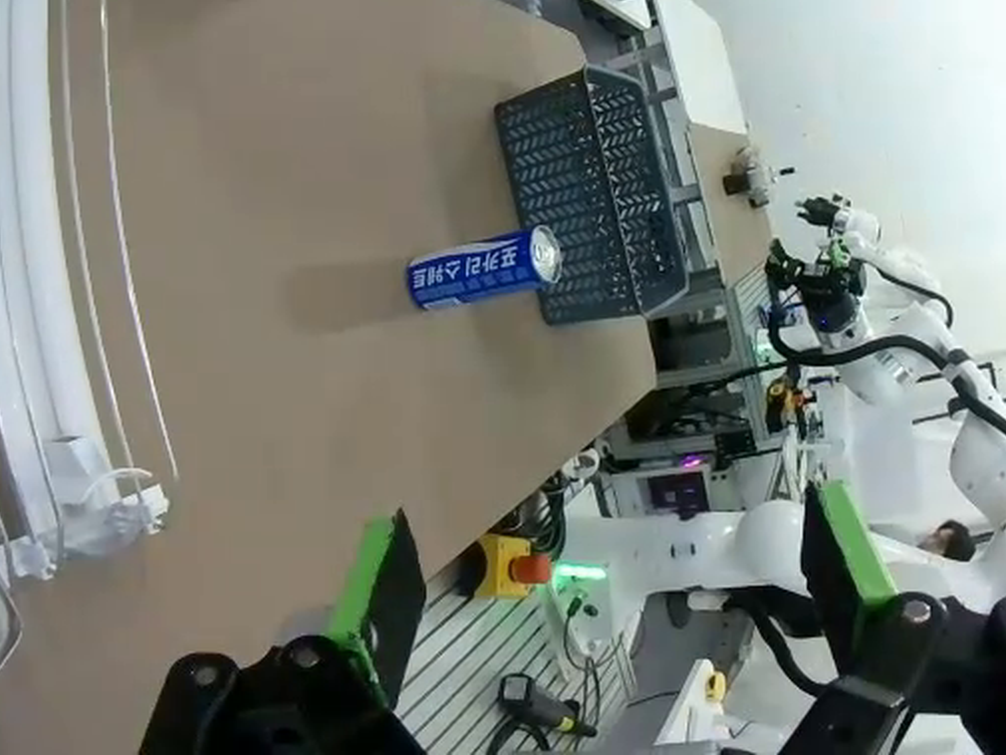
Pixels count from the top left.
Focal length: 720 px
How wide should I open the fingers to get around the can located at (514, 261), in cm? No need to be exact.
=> About 5 centimeters.
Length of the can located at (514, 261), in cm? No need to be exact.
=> About 14 centimeters.
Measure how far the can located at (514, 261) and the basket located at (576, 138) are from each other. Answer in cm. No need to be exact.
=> About 26 centimeters.
